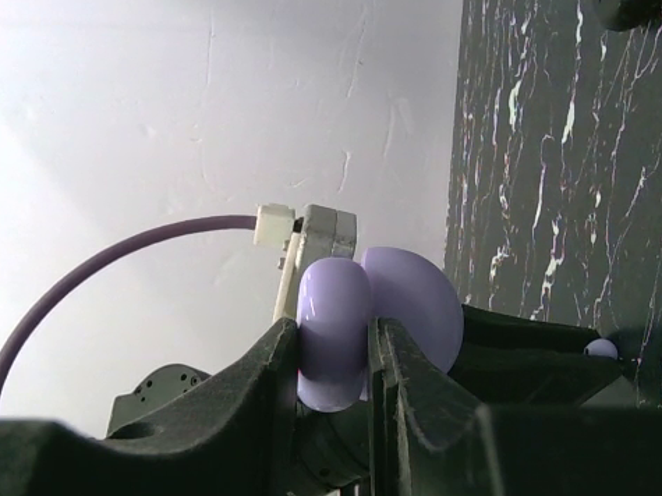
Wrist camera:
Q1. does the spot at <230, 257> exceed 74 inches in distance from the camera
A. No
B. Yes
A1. A

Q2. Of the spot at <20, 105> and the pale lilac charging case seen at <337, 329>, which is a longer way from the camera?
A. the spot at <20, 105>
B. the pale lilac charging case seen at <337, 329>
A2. A

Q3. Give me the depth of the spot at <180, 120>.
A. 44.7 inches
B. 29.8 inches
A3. B

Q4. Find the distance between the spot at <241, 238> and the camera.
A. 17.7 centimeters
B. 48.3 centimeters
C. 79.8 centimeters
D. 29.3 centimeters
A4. C

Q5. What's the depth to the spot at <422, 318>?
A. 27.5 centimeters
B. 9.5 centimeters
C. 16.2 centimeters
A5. C

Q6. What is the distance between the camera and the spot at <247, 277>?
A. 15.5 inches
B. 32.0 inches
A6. B

